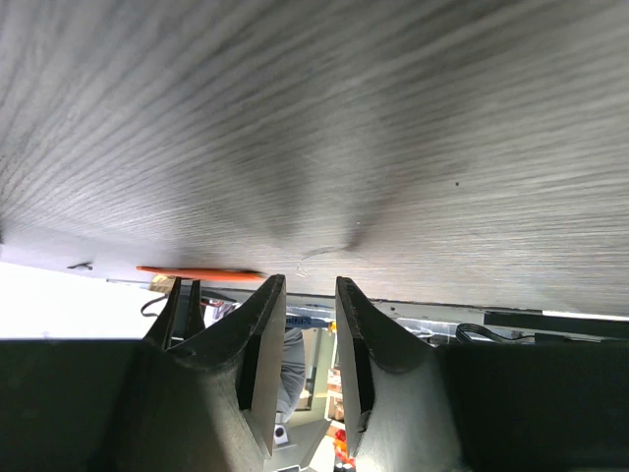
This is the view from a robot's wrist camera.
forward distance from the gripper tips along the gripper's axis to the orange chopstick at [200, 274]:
3.4in
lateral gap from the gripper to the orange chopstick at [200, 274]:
3.5in to the left
